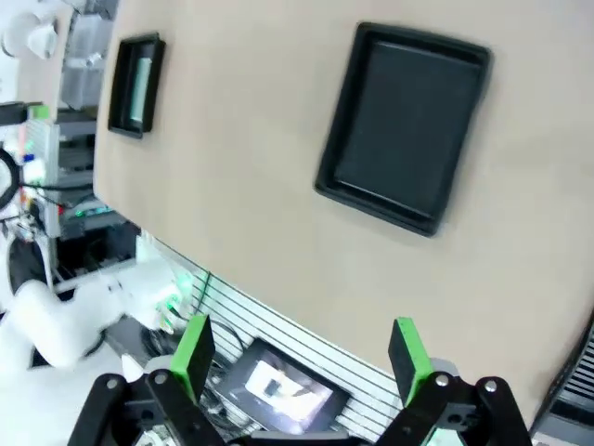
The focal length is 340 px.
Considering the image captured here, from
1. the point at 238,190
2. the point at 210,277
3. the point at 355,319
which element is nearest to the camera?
the point at 355,319

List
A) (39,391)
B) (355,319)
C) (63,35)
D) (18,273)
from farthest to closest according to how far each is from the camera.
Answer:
(39,391) → (18,273) → (63,35) → (355,319)

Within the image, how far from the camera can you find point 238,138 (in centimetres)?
43.5

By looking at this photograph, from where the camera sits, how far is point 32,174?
126.8 centimetres

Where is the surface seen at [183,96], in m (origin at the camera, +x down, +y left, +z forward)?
(-0.215, 0.180, 0.476)

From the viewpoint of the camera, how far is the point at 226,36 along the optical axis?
0.41 metres

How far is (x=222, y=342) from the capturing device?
757mm

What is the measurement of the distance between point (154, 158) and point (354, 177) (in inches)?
14.68

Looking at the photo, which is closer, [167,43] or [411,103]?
[411,103]

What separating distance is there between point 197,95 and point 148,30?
213 mm

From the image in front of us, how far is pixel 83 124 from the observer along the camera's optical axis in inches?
54.28

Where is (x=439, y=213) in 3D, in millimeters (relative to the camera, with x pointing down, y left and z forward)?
(-18, -134, 292)

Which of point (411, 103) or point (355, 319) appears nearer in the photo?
point (411, 103)

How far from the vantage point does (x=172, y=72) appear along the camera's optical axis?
48.1 centimetres

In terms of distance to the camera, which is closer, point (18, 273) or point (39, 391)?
point (18, 273)

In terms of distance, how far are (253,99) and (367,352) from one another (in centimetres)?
35.7

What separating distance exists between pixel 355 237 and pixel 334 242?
0.03 meters

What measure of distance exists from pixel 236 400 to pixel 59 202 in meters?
1.56

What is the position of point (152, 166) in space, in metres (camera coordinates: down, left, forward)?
(-0.117, 0.259, 0.551)

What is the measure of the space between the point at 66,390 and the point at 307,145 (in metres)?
2.28

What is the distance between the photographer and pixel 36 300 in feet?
1.78

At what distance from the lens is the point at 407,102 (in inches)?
12.20

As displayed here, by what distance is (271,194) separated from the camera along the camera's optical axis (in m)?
0.43
